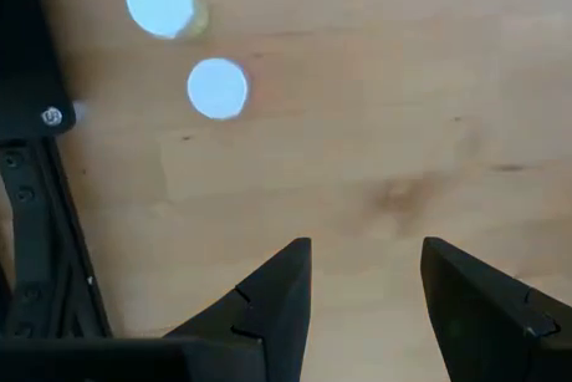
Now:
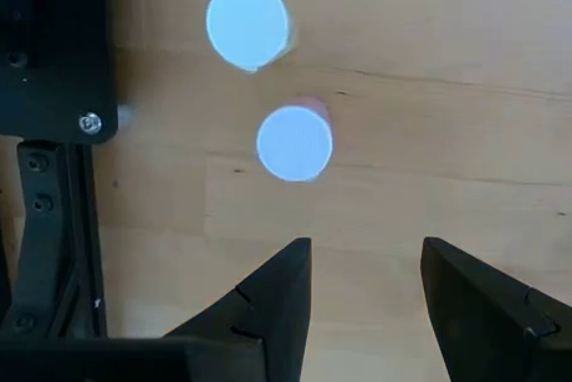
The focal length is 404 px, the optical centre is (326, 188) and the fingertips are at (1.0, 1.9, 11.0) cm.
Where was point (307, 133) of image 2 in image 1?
[225, 77]
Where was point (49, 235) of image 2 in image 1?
[36, 221]
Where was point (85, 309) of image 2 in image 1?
[80, 285]
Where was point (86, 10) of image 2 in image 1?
[28, 21]
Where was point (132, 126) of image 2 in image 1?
[88, 119]
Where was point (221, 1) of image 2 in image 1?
out of view
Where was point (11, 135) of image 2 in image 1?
out of view
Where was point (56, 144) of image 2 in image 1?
[26, 141]
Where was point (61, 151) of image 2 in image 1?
[31, 146]
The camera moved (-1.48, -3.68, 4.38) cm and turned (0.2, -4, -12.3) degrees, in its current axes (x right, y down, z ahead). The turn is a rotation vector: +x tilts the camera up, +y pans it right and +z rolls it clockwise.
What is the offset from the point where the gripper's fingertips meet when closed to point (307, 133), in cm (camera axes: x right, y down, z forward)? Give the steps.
Same point in image 1: (225, 77)
Lens distortion: small
Without the rotation = (225, 77) rotated by (-0.2, 4, 12.3) degrees = (280, 64)
Shift in y = 64 − 133 = -69 px
Pixels from centre = 64 − 188 = -124 px
Depth = (focal length × move down − pixels from centre × move ahead) ÷ shift = (404 × (-3.68) − (-124) × 4.38) ÷ (-69) = (-1486.72 − (-543.12)) ÷ (-69) = -943.6 ÷ (-69) = 13.7 cm
Right of the camera = (x − centre x) × depth ÷ focal length = (307 − 326) × 13.7 ÷ 404 = -0.6 cm
Down from the camera = (y − centre y) × depth ÷ focal length = (133 − 188) × 13.7 ÷ 404 = -1.9 cm
Offset = (right, down, depth) − fingertips = (-0.6, -1.9, 13.7) − (1.0, 1.9, 11.0) = (-1.6, -3.8, 2.7) cm
Would closing now pinch that exact spot? no
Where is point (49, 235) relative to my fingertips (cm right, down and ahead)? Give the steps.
Same point in image 1: (36, 221)
Lens distortion: small
Without the rotation = (36, 221) rotated by (-0.2, 4, 12.3) degrees = (76, 164)
Shift in y = 164 − 235 = -71 px
Pixels from centre = 164 − 188 = -24 px
Depth = (focal length × move down − pixels from centre × move ahead) ÷ shift = (404 × (-3.68) − (-24) × 4.38) ÷ (-71) = (-1486.72 − (-105.12)) ÷ (-71) = -1381.6 ÷ (-71) = 19.5 cm
Right of the camera ≈ -13.6 cm
Down from the camera ≈ 2.3 cm
Offset = (right, down, depth) − fingertips = (-13.6, 2.3, 19.5) − (1.0, 1.9, 11.0) = (-14.6, 0.4, 8.5) cm
Would closing now pinch that exact spot? no
